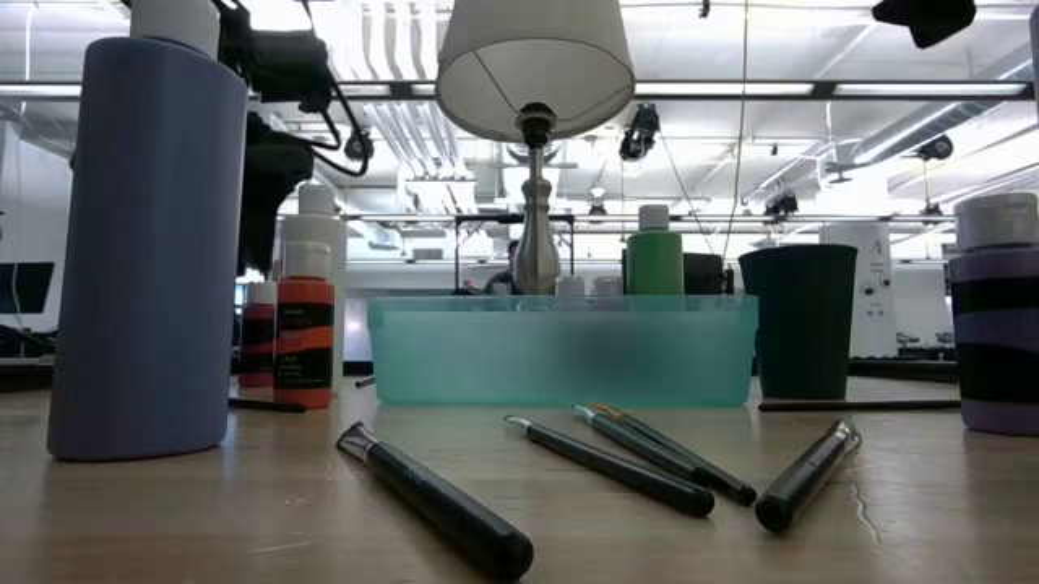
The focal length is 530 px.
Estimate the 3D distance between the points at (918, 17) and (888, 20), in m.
0.023
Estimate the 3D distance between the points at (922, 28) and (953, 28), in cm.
3.3
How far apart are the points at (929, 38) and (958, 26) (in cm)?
2.2
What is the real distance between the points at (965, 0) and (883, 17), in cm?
8.9
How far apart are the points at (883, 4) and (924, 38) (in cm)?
9.1
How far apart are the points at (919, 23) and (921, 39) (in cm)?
5.9
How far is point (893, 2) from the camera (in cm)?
41.4
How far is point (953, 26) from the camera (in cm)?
43.8
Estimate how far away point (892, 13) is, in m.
0.413
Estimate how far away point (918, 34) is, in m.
0.467
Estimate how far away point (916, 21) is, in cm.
41.9
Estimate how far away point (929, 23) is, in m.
0.422
